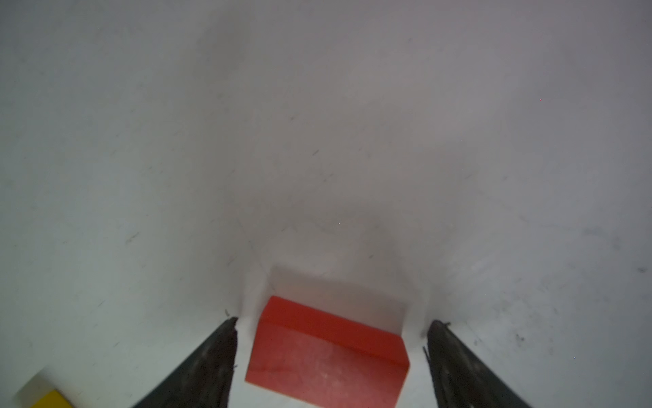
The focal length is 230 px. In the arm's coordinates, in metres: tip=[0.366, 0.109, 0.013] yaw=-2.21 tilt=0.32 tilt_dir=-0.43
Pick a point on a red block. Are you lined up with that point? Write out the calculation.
Red block: pixel (327, 360)
Spot straight below the gripper: (337, 335)
Gap right in the image ≈ -0.004 m
Gap up in the image ≈ -0.004 m
Image right, in the arm's axes = (cos(yaw), sin(yaw)) = (cos(-2.21), sin(-2.21)) = (-0.597, -0.803)
Image up, in the arm's axes = (-sin(yaw), cos(yaw)) = (0.803, -0.597)
Move = gap right × image right + gap up × image up = -0.004 × (-0.597, -0.803) + (-0.004) × (0.803, -0.597) = (-0.001, 0.006) m
New position = tip + move = (0.366, 0.109) + (-0.001, 0.006) = (0.365, 0.115) m
Distance to move = √((-0.001)² + 0.006²) = 0.006 m
Lined up (within 0.02 m)? 0.006 < 0.02, so yes
